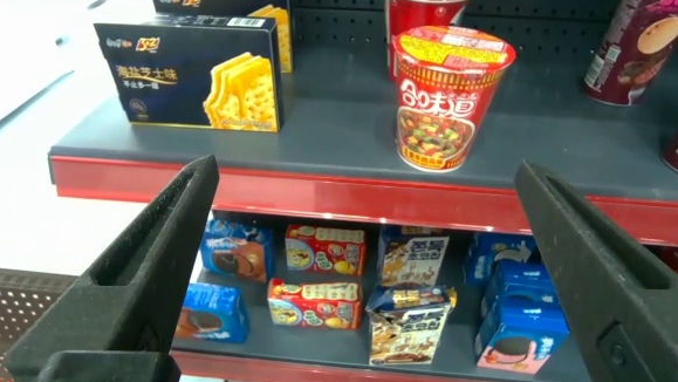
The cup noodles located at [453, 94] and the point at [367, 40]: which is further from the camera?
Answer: The point at [367, 40].
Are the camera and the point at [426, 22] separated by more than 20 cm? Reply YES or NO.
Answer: YES.
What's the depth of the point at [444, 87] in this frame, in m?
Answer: 0.281 m.
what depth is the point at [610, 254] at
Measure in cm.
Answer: 9.3 cm.
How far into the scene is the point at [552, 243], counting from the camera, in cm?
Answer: 11.0 cm.
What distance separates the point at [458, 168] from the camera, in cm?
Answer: 34.1 cm.
